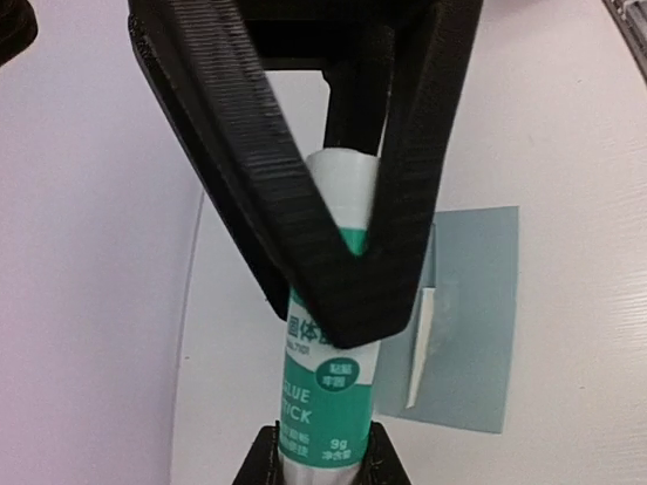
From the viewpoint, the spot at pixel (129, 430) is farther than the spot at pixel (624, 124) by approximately 22 cm.
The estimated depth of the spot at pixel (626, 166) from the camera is 31 cm.
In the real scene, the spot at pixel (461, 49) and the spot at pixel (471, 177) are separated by 38 cm, point to point.
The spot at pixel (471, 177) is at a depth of 41 cm.
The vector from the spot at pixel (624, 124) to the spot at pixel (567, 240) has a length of 14 cm.
